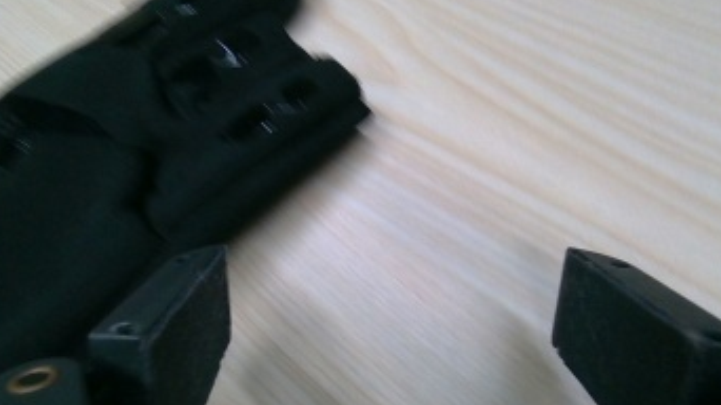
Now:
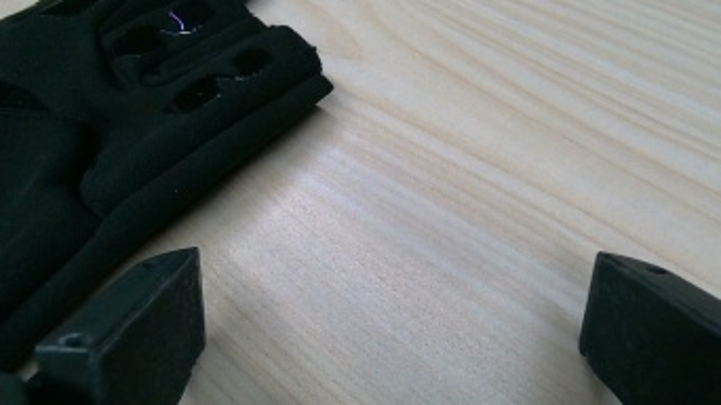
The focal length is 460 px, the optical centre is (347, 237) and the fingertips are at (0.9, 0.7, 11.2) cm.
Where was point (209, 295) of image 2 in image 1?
[262, 311]
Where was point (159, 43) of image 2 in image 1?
[210, 72]
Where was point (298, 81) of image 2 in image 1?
[340, 107]
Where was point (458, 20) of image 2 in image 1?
[489, 45]
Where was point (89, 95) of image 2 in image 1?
[148, 123]
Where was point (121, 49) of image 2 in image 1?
[175, 78]
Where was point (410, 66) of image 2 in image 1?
[443, 91]
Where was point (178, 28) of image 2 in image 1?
[227, 57]
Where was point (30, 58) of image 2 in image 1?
[95, 87]
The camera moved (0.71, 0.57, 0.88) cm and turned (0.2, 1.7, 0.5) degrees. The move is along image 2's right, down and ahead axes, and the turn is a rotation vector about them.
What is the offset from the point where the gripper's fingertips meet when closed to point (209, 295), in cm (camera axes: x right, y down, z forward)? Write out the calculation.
Same point in image 1: (262, 311)
Lens distortion: small
Corrected for the turn = (262, 311) rotated by (-0.2, -1.7, -0.5) degrees = (248, 314)
Disparity in x = 248 - 209 = 39 px
Pixels from centre = 248 - 347 = -99 px
Depth = (focal length * move right - pixels from centre * move ahead) / disparity = (460 * 0.71 - (-99) * 0.88) / 39 = (326.6 - (-87.12)) / 39 = 413.72 / 39 = 10.6 cm
Right of the camera = (x - centre x) * depth / focal length = (209 - 347) * 10.6 / 460 = -3.2 cm
Down from the camera = (y - centre y) * depth / focal length = (295 - 237) * 10.6 / 460 = 1.3 cm
From the fingertips = (right, down, depth) - fingertips = (-3.2, 1.3, 10.6) - (0.9, 0.7, 11.2) = (-4.1, 0.6, -0.6) cm
Would closing now pinch that exact spot? maybe
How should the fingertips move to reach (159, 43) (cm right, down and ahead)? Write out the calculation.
Same point in image 1: (210, 72)
Lens distortion: small
Corrected for the turn = (210, 72) rotated by (-0.2, -1.7, -0.5) degrees = (194, 74)
Disparity in x = 194 - 159 = 35 px
Pixels from centre = 194 - 347 = -153 px
Depth = (focal length * move right - pixels from centre * move ahead) / disparity = (460 * 0.71 - (-153) * 0.88) / 35 = (326.6 - (-134.64)) / 35 = 461.24 / 35 = 13.2 cm
Right of the camera = (x - centre x) * depth / focal length = (159 - 347) * 13.2 / 460 = -5.4 cm
Down from the camera = (y - centre y) * depth / focal length = (43 - 237) * 13.2 / 460 = -5.6 cm
From the fingertips = (right, down, depth) - fingertips = (-5.4, -5.6, 13.2) - (0.9, 0.7, 11.2) = (-6.3, -6.3, 2.0) cm
Would closing now pinch that exact spot? no
